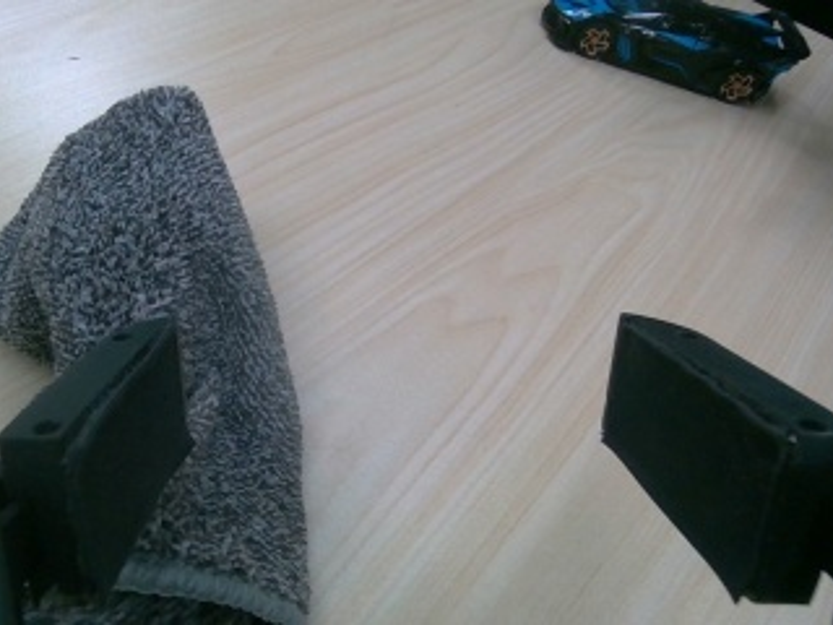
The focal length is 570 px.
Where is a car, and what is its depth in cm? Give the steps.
Position in the image: (704, 45)
Endpoints: (548, 30), (796, 62)
Apparent size = sqrt((796 - 548)^2 + (62 - 30)^2) = 250 px
Actual size ≈ 14.1 cm
Distance from the camera = focal length * actual size / apparent size = 570 * 14.1 / 250 = 32.1 cm
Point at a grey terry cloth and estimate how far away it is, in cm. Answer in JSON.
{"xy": [123, 248], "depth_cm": 13.6}
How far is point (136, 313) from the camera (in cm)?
13.1
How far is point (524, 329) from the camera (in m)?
0.22
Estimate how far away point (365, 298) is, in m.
0.21
